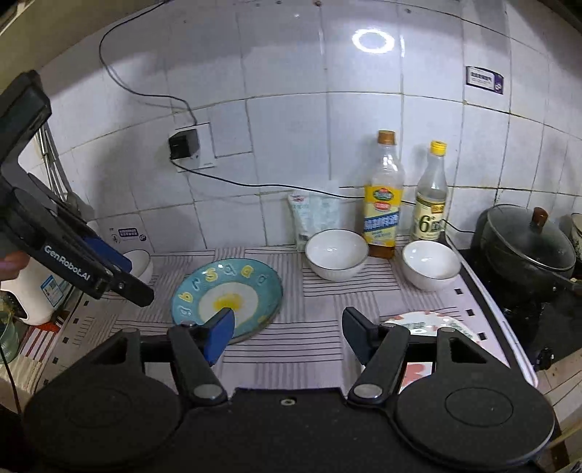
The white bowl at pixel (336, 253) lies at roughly 0.53 m from the camera.
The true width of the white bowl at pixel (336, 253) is 0.12 m.
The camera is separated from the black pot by 0.38 m.
